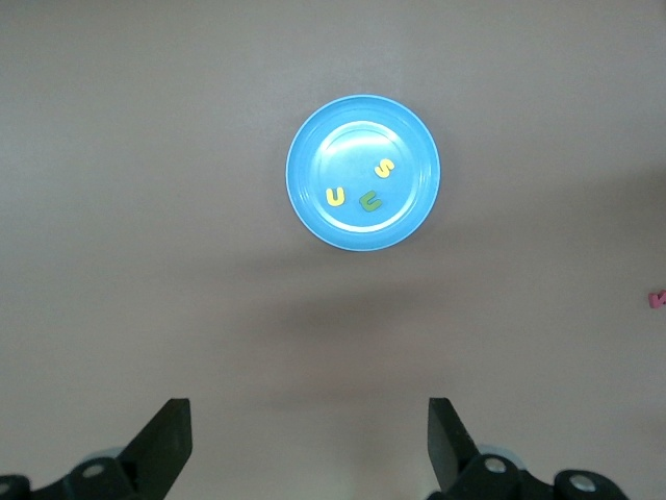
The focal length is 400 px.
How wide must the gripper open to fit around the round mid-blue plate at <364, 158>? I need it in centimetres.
19.6 cm.
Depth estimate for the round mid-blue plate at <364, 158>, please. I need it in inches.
20.8 in.
